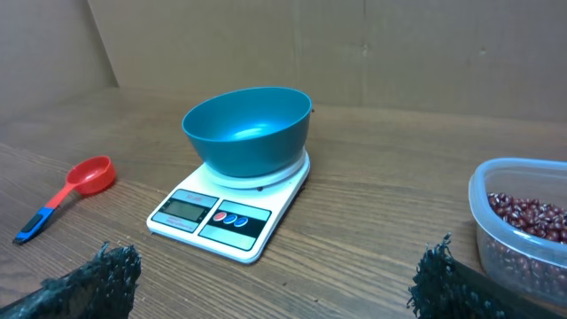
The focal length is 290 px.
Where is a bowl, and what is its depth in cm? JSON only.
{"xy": [246, 127], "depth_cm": 45.3}
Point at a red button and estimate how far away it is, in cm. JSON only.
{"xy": [221, 215], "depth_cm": 33.1}
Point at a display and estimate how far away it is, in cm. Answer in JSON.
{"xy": [182, 209], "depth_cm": 35.0}
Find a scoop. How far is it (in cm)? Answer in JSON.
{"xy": [91, 176], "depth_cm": 44.6}
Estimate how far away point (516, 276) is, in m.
0.226
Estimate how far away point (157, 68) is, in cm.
84.7
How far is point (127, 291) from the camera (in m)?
0.087
